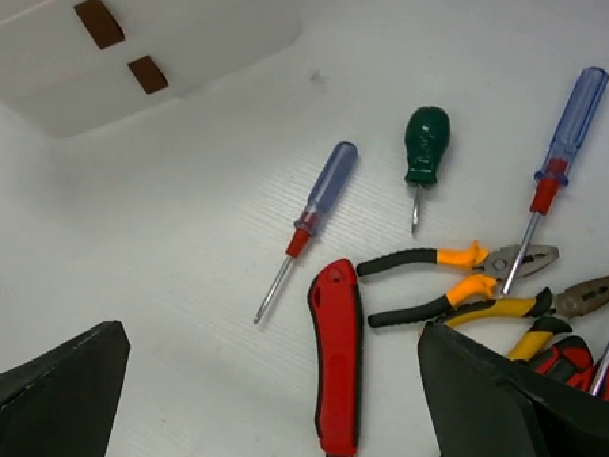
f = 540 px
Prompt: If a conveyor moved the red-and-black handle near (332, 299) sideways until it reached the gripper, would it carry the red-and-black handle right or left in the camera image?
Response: left

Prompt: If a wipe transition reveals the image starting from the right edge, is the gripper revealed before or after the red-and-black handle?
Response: after

